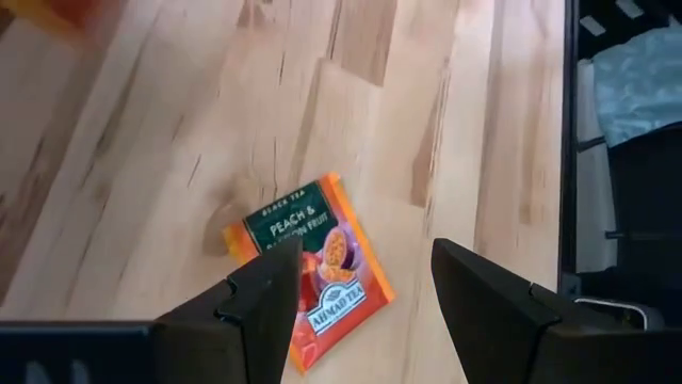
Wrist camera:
**Find the distance between the spot at pixel (606, 88) and the camera. Give it in centimeters. Answer in JSON.**
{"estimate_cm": 209}

**The spot at pixel (281, 65) is less than 40 cm from camera, true? Answer in JSON.**
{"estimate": true}

**Estimate how far from the lens the spot at pixel (336, 163) is. Give it in centimeters. Answer in JSON.**
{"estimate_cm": 19}

**what depth is the spot at pixel (476, 281) at
Give it in centimeters. Answer in JSON.**
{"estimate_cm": 8}

**Looking at this photo, is the spot at pixel (497, 195) or the spot at pixel (617, 90) farther from where the picture was taken? Answer in JSON.**
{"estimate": "spot at pixel (617, 90)"}

